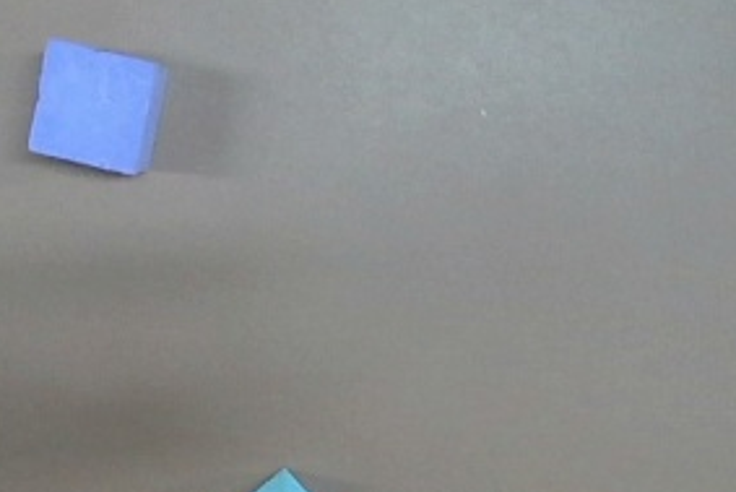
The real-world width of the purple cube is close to 64mm.
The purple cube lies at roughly 524mm from the camera.
